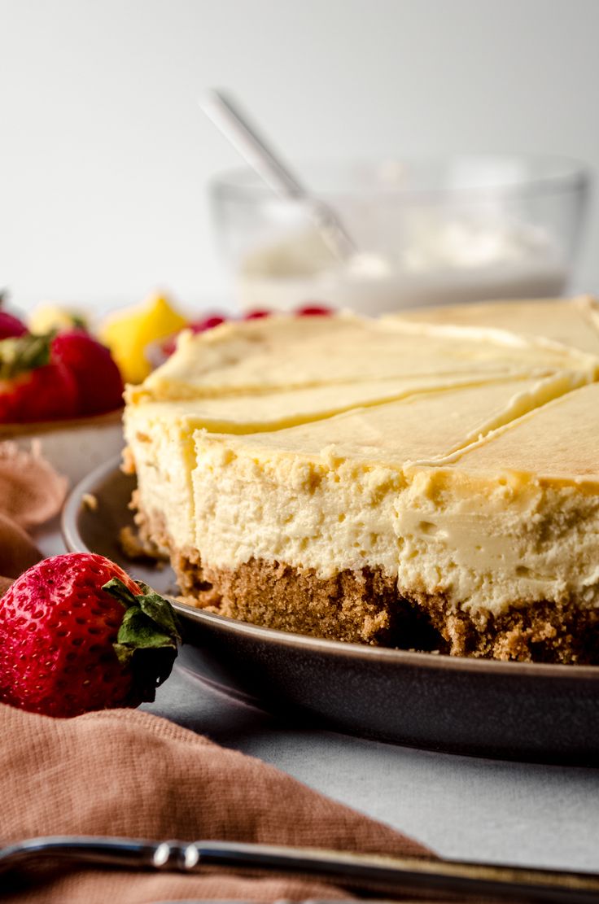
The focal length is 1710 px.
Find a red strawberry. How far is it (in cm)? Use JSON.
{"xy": [89, 371], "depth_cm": 63.8}
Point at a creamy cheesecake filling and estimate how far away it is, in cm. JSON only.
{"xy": [312, 417], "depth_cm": 52.9}
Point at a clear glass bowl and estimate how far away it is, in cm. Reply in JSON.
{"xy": [406, 233], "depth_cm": 81.7}
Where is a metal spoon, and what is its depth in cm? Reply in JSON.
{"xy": [275, 170], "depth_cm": 81.0}
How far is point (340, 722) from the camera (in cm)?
47.7
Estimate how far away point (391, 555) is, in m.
0.480
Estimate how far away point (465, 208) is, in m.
0.801
